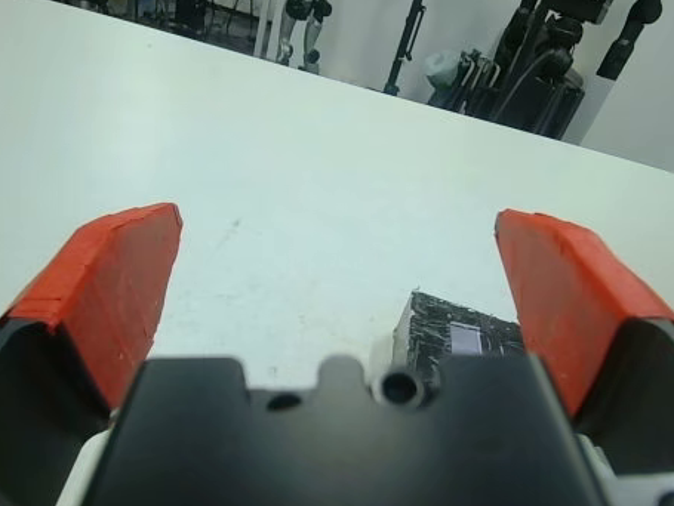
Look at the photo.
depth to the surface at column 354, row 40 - 2786 mm
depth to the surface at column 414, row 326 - 177 mm
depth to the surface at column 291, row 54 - 2579 mm
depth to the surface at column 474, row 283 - 277 mm
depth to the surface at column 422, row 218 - 342 mm
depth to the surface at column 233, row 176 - 319 mm
